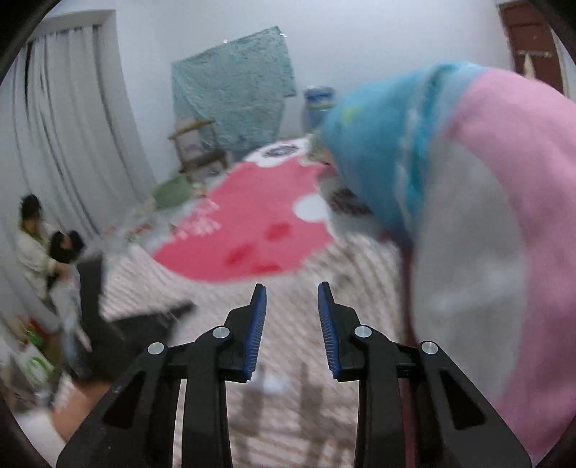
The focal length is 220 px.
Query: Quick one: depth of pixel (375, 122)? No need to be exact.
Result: 0.19 m
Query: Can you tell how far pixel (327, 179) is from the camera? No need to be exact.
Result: 0.45 m
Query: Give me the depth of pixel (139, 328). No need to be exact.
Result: 0.22 m
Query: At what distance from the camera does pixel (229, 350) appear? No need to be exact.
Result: 0.06 m
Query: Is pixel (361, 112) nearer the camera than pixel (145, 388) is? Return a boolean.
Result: false
